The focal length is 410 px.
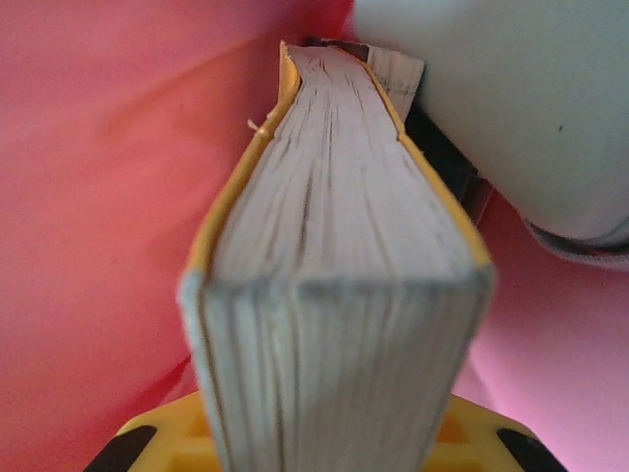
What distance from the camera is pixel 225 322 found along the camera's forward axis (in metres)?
0.044

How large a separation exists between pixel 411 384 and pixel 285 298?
19 millimetres

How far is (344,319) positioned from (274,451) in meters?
0.020

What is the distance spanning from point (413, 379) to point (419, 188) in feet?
0.085

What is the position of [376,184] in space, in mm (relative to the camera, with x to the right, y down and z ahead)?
(9, -7, 59)

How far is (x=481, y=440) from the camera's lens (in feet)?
0.196

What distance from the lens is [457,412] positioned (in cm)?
6.9

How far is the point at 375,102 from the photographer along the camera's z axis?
3.33 inches

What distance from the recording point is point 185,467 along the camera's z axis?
5.9cm

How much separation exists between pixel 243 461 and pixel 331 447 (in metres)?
0.011

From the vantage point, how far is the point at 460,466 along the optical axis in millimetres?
58

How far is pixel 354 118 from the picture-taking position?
0.255 ft

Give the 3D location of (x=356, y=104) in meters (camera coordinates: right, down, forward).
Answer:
(0.009, -0.027, 0.084)

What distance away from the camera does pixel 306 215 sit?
53 millimetres

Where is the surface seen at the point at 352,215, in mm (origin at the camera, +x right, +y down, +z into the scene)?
(5, -3, 53)

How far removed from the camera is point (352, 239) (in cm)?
4.9
